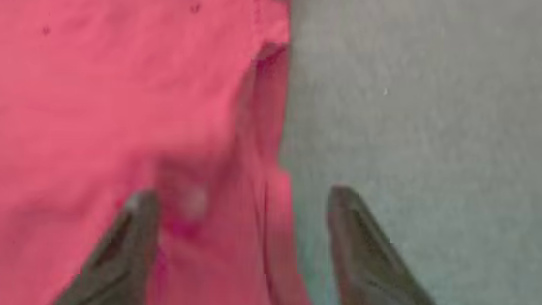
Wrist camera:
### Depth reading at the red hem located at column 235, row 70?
Around 0.186 meters.

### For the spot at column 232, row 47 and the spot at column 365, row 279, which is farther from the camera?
The spot at column 232, row 47.

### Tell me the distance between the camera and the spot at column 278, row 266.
Around 0.148 meters.

